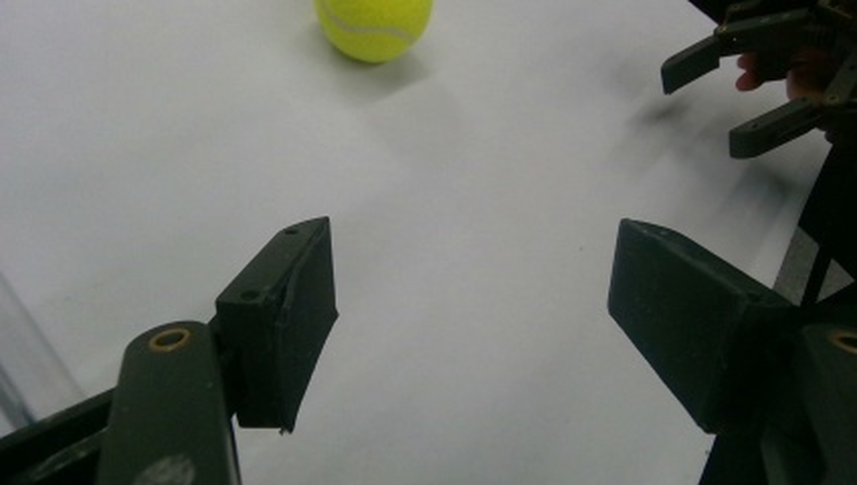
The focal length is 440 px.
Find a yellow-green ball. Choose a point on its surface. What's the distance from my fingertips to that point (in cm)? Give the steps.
Where the fingertips would meet: pixel (467, 250), depth ≈ 11.2 cm
Yellow-green ball: pixel (372, 29), depth ≈ 22.8 cm
Forward = object depth - fingertip depth = 22.8 - 11.2 = 11.6 cm
Right of the fingertips ≈ -3.9 cm
Down from the fingertips ≈ -11.3 cm
Straight-line distance = √(forward² + right² + down²) = √(11.6² + (-3.9)² + (-11.3)²) = 16.7 cm
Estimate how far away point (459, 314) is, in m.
0.214
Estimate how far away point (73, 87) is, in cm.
20.6
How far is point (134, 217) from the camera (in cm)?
18.8
